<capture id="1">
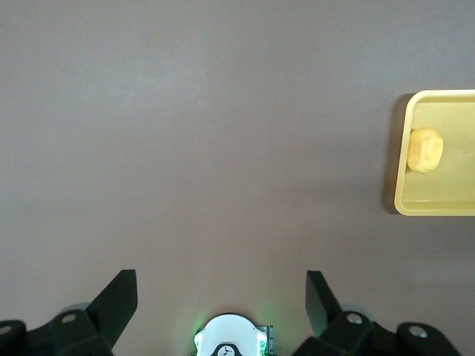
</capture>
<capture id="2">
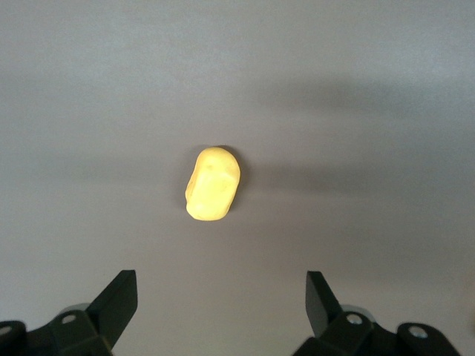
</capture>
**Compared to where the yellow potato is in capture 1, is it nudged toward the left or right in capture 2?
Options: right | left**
left

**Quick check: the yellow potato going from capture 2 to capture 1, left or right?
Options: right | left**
right

